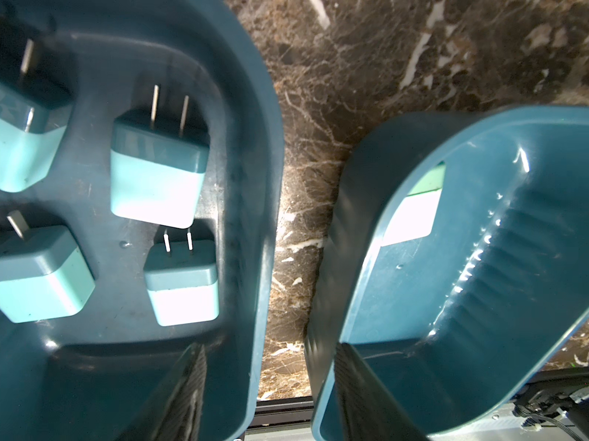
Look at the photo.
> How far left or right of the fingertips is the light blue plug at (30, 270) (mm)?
Left 122 mm
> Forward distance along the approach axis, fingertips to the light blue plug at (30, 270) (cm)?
3.9 cm
